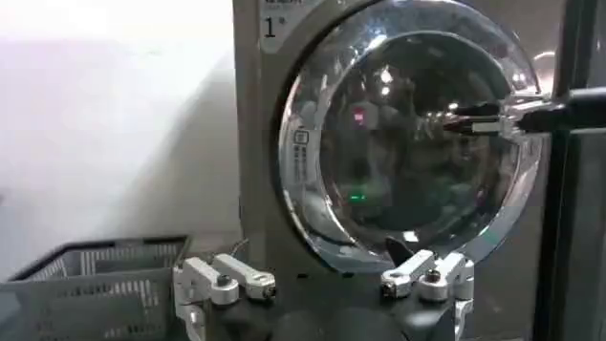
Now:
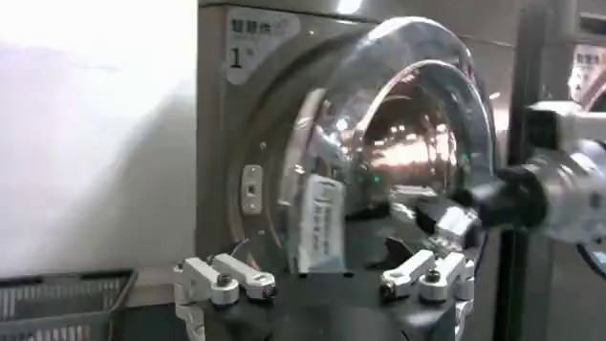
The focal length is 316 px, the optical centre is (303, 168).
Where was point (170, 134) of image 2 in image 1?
[214, 109]
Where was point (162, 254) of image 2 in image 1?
[213, 223]
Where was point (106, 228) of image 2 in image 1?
[163, 199]
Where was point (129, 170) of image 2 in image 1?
[179, 145]
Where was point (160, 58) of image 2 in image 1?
[200, 37]
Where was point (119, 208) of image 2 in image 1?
[173, 181]
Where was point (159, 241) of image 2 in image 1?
[209, 210]
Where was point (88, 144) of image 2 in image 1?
[142, 123]
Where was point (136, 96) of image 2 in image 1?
[181, 75]
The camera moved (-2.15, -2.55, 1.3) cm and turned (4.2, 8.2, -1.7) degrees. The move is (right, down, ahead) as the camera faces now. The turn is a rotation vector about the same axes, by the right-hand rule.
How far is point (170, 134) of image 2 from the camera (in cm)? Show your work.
Same point in image 1: (214, 109)
Lens distortion: small
Without the rotation = (214, 109) rotated by (-4.2, -8.2, 1.7) degrees = (166, 127)
Parallax in y = 127 − 134 = -7 px, too small to triangulate
Depth ≈ 117.3 cm
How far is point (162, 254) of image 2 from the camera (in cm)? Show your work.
Same point in image 1: (213, 223)
Lens distortion: small
Without the rotation = (213, 223) rotated by (-4.2, -8.2, 1.7) degrees = (158, 247)
Parallax in y = 247 − 254 = -7 px, too small to triangulate
Depth ≈ 122.7 cm
